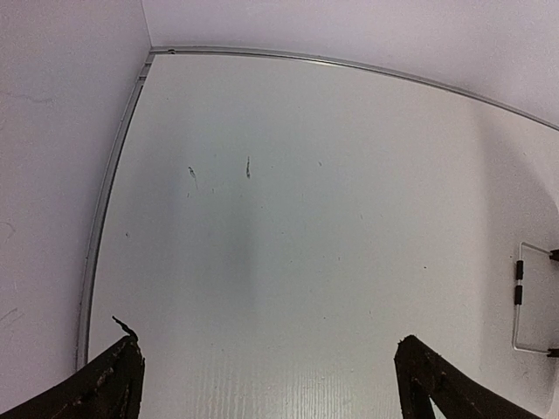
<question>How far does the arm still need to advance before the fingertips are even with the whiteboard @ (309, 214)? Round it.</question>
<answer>22 cm</answer>
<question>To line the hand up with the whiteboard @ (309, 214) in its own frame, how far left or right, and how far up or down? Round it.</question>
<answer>4 cm right and 6 cm down</answer>
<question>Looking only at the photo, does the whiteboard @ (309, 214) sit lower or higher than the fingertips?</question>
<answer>higher</answer>
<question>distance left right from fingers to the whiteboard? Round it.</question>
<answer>4 cm right</answer>
